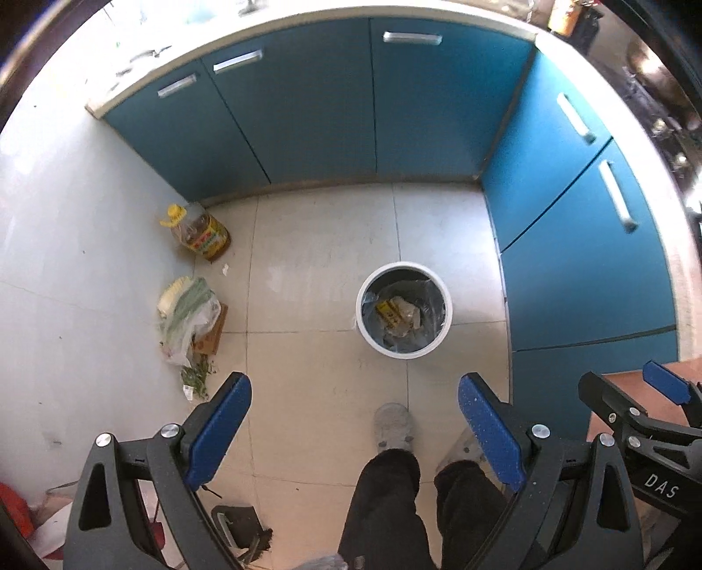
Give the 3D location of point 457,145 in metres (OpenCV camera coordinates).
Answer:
(0.356, -0.497, 0.738)

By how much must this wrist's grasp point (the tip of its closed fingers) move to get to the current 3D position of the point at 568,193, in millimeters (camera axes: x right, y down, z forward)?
(478, -258, 277)

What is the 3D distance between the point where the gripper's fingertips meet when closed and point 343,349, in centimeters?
78.8

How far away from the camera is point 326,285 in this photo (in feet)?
3.14

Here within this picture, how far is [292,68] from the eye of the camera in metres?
0.46

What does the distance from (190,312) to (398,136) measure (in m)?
0.87

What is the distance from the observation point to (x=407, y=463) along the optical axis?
0.62 meters

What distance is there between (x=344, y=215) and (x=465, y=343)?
2.156 ft

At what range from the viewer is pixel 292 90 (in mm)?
537

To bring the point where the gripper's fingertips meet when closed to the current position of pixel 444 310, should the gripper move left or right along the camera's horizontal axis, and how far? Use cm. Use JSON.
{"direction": "right", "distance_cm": 24.1}

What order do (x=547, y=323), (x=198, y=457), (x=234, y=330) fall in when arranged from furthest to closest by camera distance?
(x=234, y=330) → (x=547, y=323) → (x=198, y=457)

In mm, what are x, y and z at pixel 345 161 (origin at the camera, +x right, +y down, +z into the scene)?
(-20, -466, 852)

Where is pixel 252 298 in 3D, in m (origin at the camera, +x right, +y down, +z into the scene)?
(-0.375, 0.013, 0.977)

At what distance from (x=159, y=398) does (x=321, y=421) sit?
24.02 inches

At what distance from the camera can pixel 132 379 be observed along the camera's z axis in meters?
0.62

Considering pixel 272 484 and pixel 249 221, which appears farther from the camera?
pixel 249 221

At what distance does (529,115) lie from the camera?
46.3 cm

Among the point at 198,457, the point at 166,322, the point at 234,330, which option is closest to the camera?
the point at 198,457

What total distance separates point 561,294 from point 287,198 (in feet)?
3.40

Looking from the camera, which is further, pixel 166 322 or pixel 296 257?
pixel 296 257

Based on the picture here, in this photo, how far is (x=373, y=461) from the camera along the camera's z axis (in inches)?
25.73

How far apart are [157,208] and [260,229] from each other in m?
0.45

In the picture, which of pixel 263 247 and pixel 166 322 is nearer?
pixel 166 322

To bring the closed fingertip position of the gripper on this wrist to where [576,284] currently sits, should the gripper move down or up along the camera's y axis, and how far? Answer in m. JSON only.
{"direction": "up", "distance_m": 0.058}

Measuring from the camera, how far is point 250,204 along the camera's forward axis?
1074 mm

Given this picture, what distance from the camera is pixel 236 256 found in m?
1.02

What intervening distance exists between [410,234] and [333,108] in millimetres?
536
